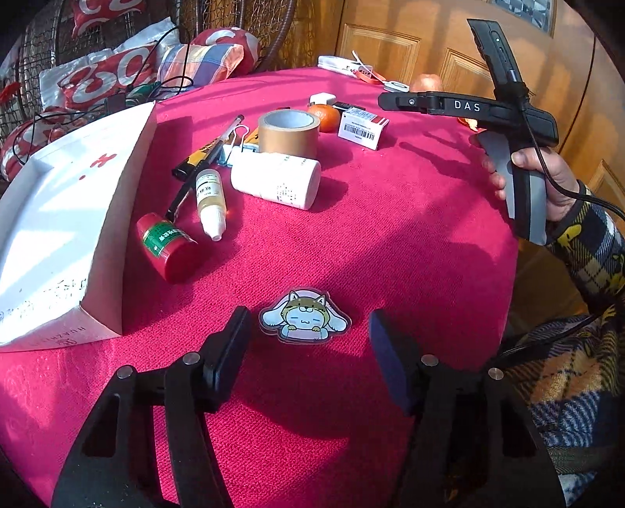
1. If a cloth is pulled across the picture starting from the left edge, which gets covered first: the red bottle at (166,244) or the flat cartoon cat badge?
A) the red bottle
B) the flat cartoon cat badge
A) the red bottle
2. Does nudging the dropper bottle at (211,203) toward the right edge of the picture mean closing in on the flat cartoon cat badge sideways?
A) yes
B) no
A) yes
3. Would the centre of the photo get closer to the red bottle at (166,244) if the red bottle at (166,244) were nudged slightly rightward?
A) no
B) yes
B) yes
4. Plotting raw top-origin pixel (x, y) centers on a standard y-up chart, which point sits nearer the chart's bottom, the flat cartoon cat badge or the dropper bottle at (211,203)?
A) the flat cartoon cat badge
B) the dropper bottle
B) the dropper bottle
